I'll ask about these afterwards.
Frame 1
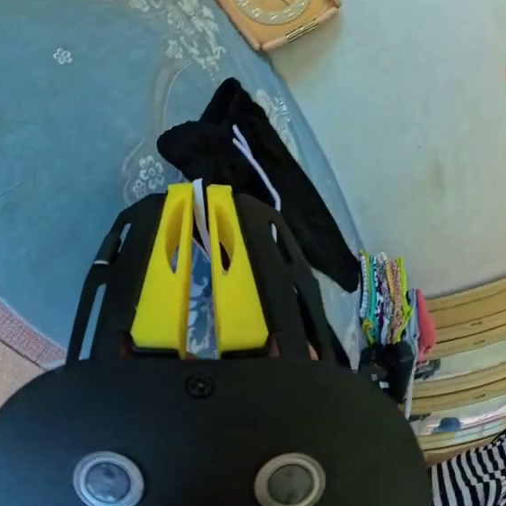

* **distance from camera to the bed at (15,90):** 12 cm.
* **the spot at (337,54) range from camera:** 71 cm.
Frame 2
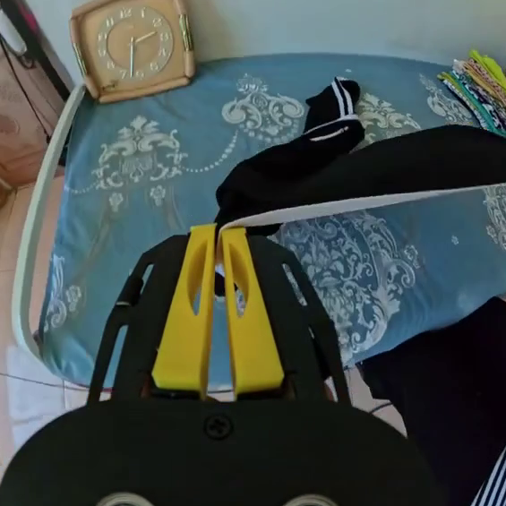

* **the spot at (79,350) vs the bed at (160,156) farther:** The bed at (160,156).
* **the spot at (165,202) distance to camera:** 56 cm.
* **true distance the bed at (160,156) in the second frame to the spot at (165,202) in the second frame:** 15 cm.
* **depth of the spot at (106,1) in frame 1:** 20 cm.
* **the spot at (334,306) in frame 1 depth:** 80 cm.
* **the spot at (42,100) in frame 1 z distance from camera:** 15 cm.
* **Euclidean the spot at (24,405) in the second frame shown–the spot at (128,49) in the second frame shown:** 173 cm.
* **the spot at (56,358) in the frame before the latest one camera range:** 17 cm.
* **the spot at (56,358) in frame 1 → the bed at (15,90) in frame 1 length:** 25 cm.
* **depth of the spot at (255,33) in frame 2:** 70 cm.
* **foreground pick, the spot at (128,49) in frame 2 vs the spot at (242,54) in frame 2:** The spot at (128,49) in frame 2.
